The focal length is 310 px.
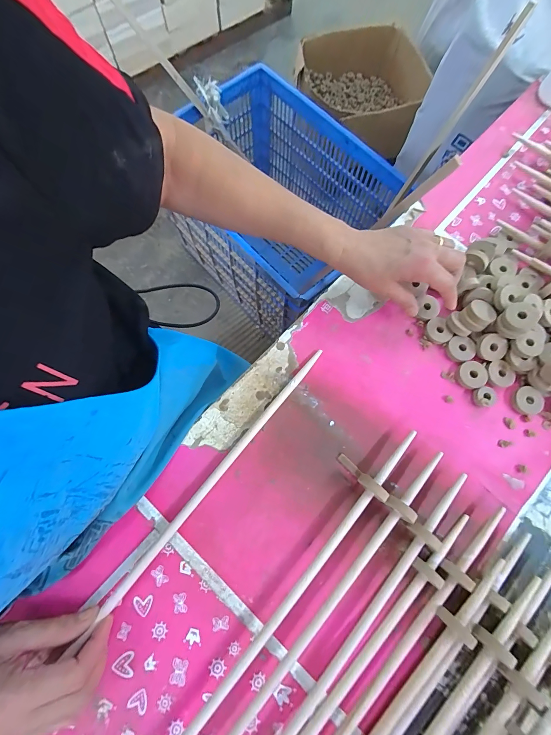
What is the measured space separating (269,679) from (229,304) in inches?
39.16

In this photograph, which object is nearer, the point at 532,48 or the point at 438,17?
the point at 532,48

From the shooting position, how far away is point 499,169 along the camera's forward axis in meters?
0.48

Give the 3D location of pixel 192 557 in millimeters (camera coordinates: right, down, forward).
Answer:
(-90, 206, 334)

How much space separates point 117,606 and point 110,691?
7.1 cm

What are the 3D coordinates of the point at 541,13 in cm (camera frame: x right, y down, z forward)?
(44.2, -58.7, 50.9)

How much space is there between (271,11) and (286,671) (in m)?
2.28

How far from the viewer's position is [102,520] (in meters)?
0.30

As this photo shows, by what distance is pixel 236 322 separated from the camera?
1.13m

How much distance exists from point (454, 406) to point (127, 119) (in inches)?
17.00

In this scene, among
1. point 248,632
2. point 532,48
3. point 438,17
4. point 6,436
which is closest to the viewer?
point 6,436

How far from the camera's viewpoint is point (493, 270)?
0.41 metres

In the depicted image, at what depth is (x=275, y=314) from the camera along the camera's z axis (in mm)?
886

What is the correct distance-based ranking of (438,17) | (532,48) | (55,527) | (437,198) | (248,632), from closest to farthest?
(55,527), (248,632), (437,198), (532,48), (438,17)

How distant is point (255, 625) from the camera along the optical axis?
0.32 m

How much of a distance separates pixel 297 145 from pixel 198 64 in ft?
2.76

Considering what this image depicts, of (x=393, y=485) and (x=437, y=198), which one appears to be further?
(x=437, y=198)

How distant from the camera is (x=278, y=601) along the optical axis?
32.8 centimetres

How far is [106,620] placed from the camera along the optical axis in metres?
0.30

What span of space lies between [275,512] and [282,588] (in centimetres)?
7.5

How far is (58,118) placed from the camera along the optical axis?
0.553 ft

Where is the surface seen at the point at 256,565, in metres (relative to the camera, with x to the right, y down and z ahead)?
(-0.021, 0.215, 0.334)

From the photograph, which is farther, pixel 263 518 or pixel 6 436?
pixel 263 518
